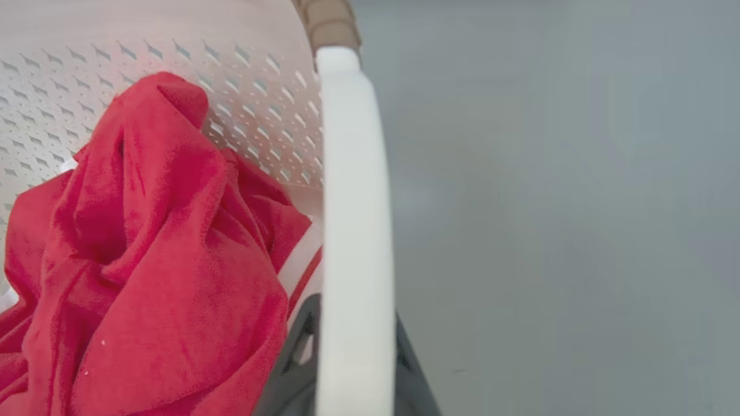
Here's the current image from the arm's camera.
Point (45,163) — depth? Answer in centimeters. 23.8 cm
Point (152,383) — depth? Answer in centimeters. 13.5 cm
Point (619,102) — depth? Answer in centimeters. 40.6 cm
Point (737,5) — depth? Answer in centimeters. 40.8 cm
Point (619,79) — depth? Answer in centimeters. 41.3 cm
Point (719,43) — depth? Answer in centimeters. 40.2 cm
